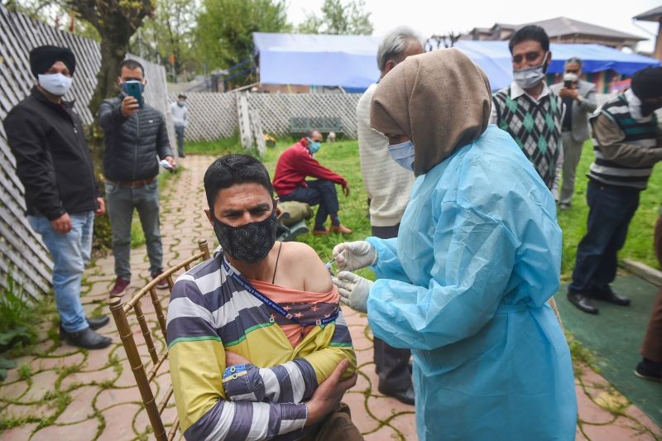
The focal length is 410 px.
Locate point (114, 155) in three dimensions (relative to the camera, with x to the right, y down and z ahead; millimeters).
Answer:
(-1839, -556, 3473)

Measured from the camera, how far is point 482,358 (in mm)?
1190

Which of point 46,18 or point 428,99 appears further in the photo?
point 46,18

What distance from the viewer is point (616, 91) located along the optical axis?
16281mm

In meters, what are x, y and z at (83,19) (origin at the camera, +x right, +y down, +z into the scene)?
(-3.43, -2.79, 5.68)

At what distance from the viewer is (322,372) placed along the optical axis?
138 centimetres

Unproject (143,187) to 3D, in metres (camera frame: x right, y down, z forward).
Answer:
(-1.66, -0.29, 3.62)

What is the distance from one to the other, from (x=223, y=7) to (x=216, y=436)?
83.5 ft

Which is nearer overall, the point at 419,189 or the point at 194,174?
the point at 419,189

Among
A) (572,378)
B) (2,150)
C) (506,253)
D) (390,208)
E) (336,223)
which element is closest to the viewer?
(506,253)

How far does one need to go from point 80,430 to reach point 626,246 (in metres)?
5.00

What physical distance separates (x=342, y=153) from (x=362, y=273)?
6831 mm

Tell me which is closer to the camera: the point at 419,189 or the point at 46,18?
the point at 419,189

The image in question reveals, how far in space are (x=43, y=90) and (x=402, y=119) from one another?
267 cm

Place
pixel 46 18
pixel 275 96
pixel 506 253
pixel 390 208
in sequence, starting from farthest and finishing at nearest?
pixel 275 96
pixel 46 18
pixel 390 208
pixel 506 253

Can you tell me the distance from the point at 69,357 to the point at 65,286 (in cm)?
50

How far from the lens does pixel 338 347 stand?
1467 millimetres

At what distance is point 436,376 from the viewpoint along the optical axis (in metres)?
1.31

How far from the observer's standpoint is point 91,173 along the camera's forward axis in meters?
3.03

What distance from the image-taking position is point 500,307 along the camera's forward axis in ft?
3.81

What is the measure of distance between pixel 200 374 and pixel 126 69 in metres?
3.09

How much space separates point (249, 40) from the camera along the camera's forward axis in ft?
76.6

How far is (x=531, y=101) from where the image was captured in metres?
2.58
